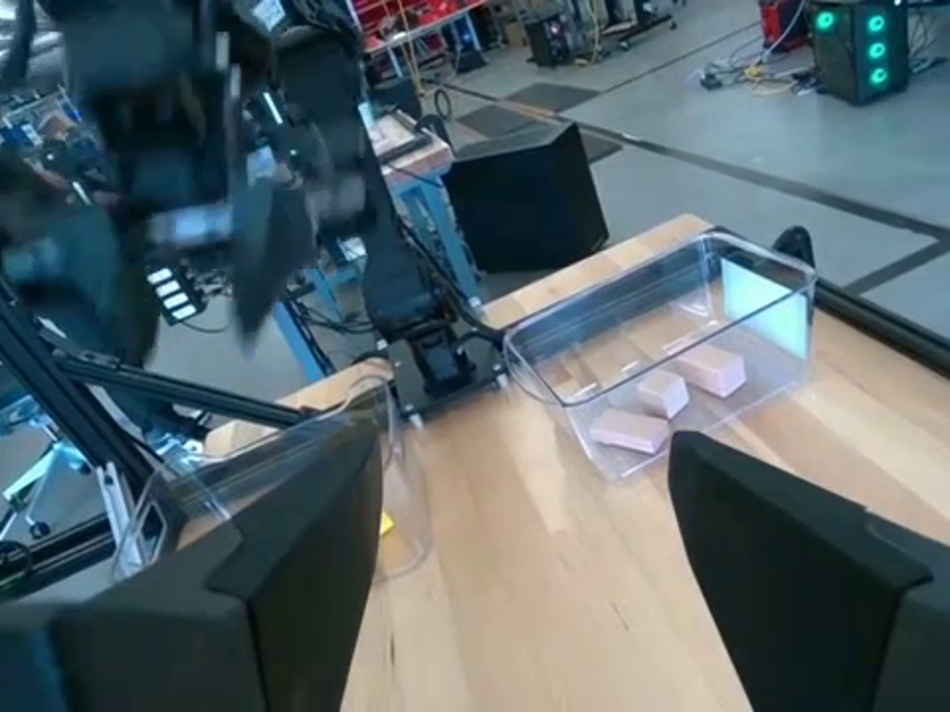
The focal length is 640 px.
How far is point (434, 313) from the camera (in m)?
0.694
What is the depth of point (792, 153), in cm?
291.7
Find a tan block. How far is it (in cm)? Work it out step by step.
Pixel: (711, 366)
Opposite edges: (681, 356), (744, 381)
Span in the image = √((744 - 681)² + (381 - 356)²) = 68 px
Real span ≈ 5.8 cm
Distance = focal length · real span / span in the image = 640 · 5.8 / 68 = 54.6 cm
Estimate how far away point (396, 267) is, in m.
0.657
